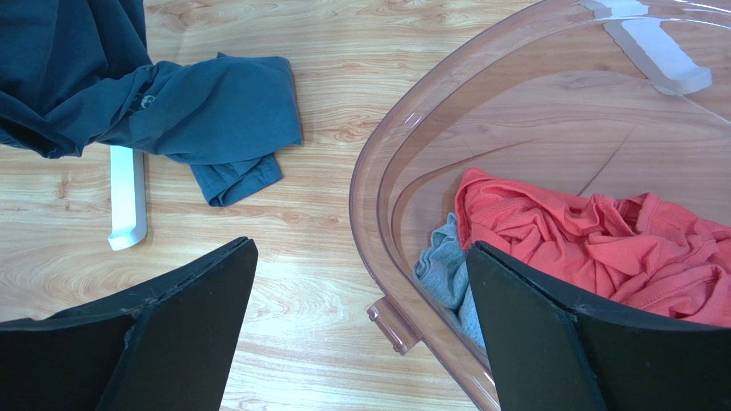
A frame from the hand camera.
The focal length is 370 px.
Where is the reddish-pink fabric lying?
It is inside the clear plastic container, partly on top of a light blue cloth.
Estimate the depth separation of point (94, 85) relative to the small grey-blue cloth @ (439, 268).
48 millimeters
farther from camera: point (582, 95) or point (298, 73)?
point (298, 73)
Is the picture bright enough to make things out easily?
Yes, the scene is brightly and evenly lit, so things are easy to make out.
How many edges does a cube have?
Twelve edges
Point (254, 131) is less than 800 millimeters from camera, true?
yes
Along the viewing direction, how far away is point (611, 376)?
62 millimeters
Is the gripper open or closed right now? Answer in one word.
Open
